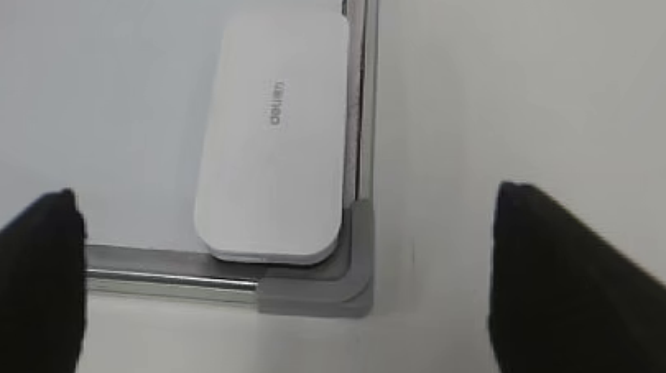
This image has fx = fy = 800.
The span of the eraser from edge to edge is 6.3cm.
